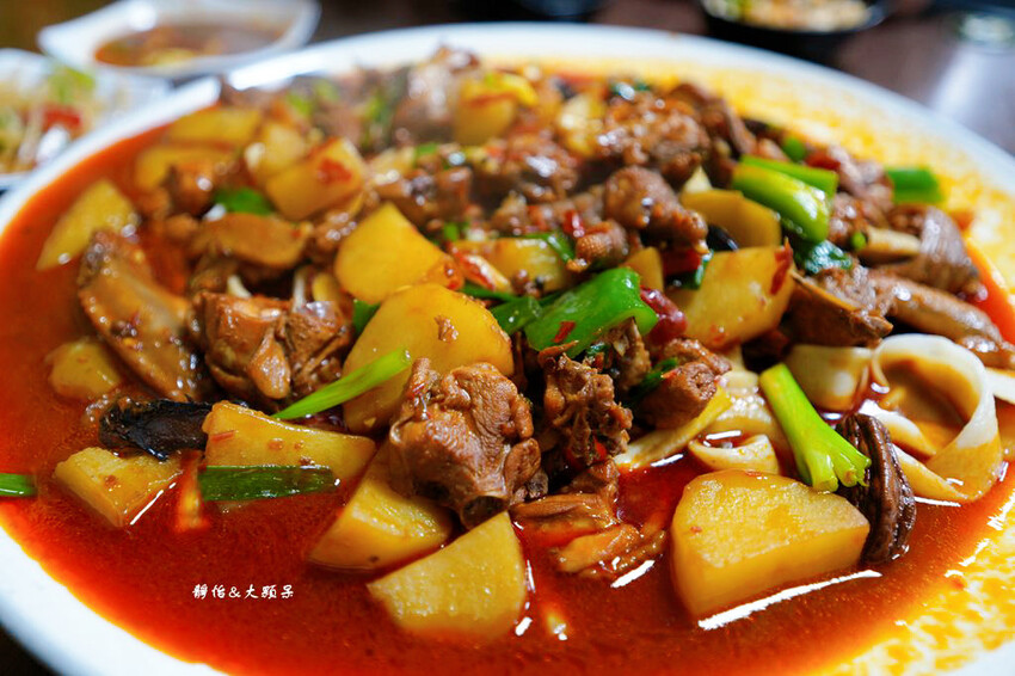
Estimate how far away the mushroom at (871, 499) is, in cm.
25.1
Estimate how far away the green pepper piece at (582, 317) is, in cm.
27.8
